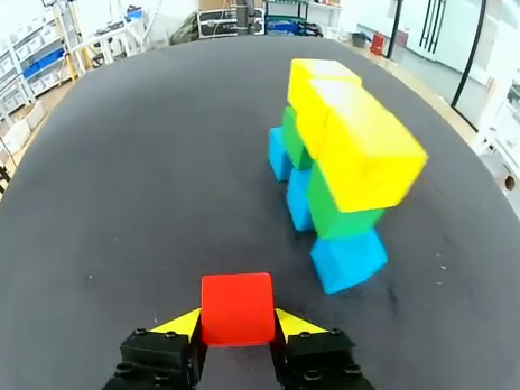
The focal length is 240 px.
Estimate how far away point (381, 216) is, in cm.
15.3
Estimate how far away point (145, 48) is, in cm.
254.1
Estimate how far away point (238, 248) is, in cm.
14.4
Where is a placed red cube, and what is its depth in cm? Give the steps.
Pixel: (238, 306)
Endpoints: (201, 312), (274, 308)
Span in pixels = √((274 - 201)² + (312 - 308)²) = 73 px
True span ≈ 3.1 cm
Distance from the camera = focal length × true span / span in pixels = 240 × 3.1 / 73 = 10.2 cm
